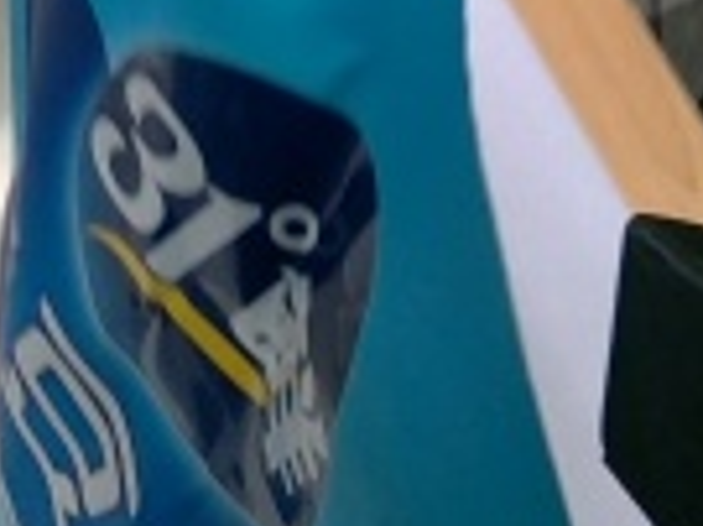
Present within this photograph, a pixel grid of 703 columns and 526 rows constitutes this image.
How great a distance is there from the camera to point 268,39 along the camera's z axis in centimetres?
9.1

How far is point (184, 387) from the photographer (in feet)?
0.451

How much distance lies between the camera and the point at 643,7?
1.270 meters

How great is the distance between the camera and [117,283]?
0.487ft

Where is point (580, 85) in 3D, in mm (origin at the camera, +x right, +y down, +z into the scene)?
(82, -65, 431)

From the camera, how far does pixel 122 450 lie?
166 mm

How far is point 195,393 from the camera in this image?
136 mm

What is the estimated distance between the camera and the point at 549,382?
15.12 inches

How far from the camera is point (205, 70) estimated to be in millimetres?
101

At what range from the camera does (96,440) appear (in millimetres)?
172

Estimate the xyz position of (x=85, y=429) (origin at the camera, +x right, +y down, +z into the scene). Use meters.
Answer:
(-0.041, 0.026, 0.172)
